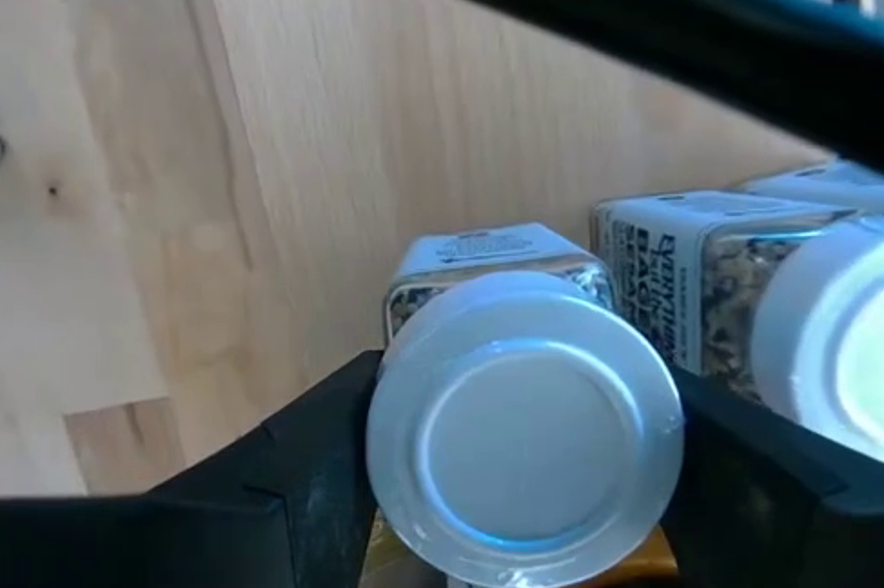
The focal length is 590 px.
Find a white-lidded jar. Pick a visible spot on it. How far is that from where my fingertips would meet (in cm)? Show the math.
Where the fingertips would meet: pixel (507, 375), depth ~ 10.9 cm
White-lidded jar: pixel (527, 414), depth ~ 8.0 cm
Forward = object depth - fingertip depth = 8.0 - 10.9 = -2.9 cm
Right of the fingertips ~ 0.0 cm
Down from the fingertips ~ 0.1 cm
Distance = sqrt(forward**2 + right**2 + down**2) = sqrt((-2.9)**2 + 0.0**2 + 0.1**2) = 2.9 cm
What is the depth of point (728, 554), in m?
0.073
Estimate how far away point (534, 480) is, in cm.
8.2
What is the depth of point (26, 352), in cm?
23.2
